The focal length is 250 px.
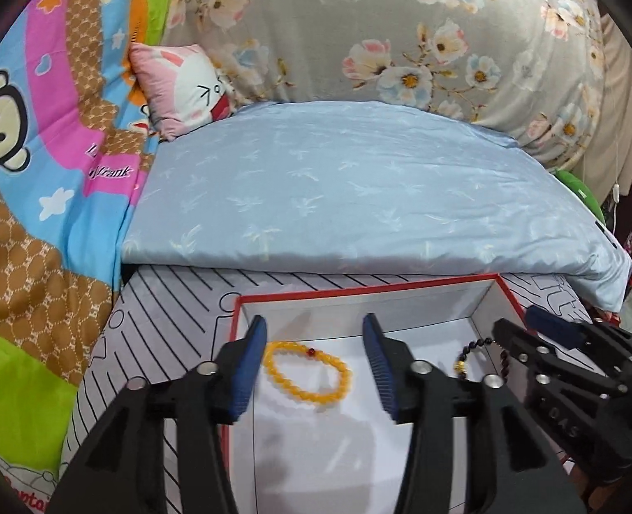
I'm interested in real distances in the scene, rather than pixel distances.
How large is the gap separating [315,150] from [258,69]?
57.2 centimetres

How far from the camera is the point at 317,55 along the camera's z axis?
0.68 meters

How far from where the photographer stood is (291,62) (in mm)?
702

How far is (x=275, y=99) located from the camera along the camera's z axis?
81.9 centimetres

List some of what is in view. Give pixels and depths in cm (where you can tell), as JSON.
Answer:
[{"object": "pale blue quilt", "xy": [354, 192], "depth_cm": 34.3}, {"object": "cartoon blanket", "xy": [45, 150]}, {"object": "yellow bead bracelet", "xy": [307, 373]}, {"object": "pink pillow", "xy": [181, 88], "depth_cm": 52.3}, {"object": "red box", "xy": [366, 293], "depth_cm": 18.0}]

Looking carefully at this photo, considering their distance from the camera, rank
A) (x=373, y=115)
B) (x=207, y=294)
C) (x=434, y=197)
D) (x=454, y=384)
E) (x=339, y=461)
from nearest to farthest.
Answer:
1. (x=454, y=384)
2. (x=339, y=461)
3. (x=207, y=294)
4. (x=434, y=197)
5. (x=373, y=115)

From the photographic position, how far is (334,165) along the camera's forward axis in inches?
16.20

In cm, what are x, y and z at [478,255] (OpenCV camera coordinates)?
(19.1, -0.1, 25.5)

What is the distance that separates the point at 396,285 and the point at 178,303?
8.38 inches

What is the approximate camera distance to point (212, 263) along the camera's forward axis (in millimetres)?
254

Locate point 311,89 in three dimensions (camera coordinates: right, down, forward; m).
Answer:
(-0.017, -0.622, 0.793)

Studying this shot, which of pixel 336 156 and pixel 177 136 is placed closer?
pixel 336 156

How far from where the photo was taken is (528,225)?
31.8cm

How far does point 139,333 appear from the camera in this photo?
201mm

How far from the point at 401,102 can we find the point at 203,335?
1.01m

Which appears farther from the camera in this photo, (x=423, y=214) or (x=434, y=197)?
(x=434, y=197)

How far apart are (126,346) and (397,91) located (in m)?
1.06

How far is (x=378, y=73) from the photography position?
2.388 feet
